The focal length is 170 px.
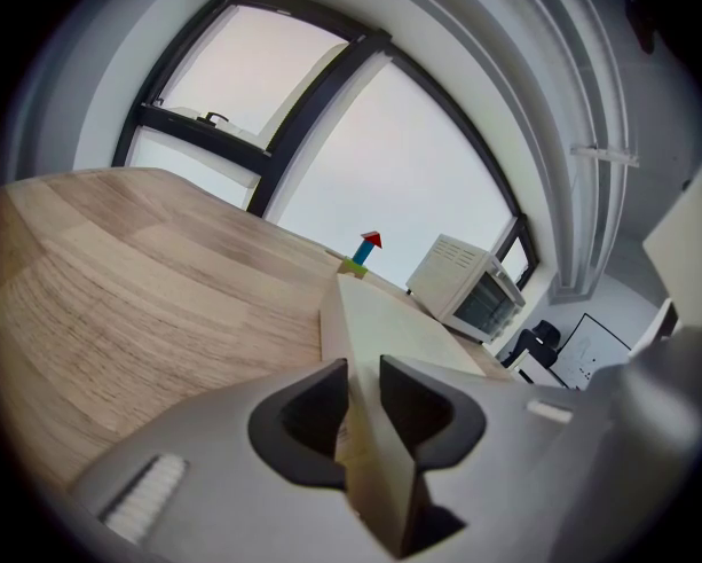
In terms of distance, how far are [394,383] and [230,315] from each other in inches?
6.09

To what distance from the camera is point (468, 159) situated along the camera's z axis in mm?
831

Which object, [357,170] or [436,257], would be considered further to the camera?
[357,170]

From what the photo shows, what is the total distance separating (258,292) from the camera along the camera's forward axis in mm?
199

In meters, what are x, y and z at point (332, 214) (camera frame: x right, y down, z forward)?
(-0.095, -0.339, 0.839)

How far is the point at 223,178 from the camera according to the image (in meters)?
0.61

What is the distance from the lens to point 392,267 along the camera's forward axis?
1.06 m

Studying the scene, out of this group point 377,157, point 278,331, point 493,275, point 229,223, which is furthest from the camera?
point 377,157

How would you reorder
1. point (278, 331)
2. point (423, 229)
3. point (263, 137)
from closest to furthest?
1. point (278, 331)
2. point (263, 137)
3. point (423, 229)

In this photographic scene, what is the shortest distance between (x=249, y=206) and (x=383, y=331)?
76.6cm

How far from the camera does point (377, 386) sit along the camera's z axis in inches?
4.56

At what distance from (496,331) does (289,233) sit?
2.883 ft

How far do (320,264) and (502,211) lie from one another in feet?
5.18

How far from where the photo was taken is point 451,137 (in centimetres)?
74.7

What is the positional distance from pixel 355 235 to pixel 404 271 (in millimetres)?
416

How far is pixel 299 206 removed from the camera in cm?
78.7

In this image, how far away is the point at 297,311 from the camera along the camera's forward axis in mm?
214

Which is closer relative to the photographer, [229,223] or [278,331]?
[278,331]

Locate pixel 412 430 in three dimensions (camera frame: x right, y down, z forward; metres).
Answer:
(0.032, 0.080, 0.073)

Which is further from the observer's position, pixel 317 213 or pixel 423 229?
pixel 423 229

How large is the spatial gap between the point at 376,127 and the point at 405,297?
32.62 inches

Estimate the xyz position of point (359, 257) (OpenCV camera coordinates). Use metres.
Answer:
(0.019, -0.058, 0.411)

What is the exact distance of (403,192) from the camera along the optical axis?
0.86 m
